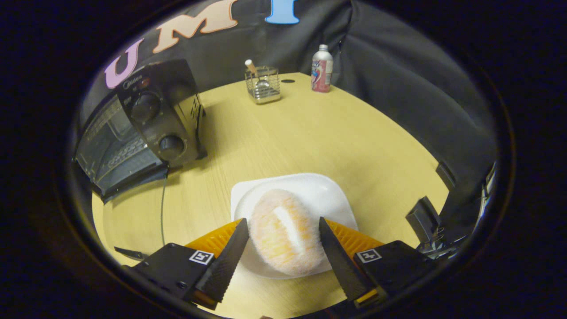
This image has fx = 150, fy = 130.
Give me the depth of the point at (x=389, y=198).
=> 17.5 cm.
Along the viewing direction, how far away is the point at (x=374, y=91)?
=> 56.3 cm.
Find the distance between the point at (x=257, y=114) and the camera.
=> 30.9 cm.
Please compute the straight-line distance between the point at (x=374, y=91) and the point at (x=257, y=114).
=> 66.3 cm.
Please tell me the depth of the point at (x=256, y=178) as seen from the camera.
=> 20.1 cm.
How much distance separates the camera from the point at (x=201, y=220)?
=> 15.4 cm.
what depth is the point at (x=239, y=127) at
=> 27.9 cm.
